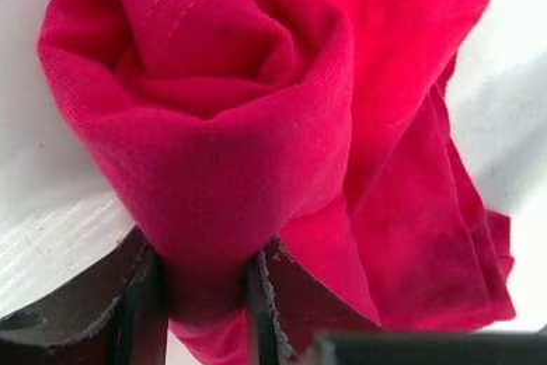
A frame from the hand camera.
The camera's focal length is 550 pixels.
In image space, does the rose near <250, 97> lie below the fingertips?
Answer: no
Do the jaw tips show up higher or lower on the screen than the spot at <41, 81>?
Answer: lower
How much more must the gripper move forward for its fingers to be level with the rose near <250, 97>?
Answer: 0.3 inches
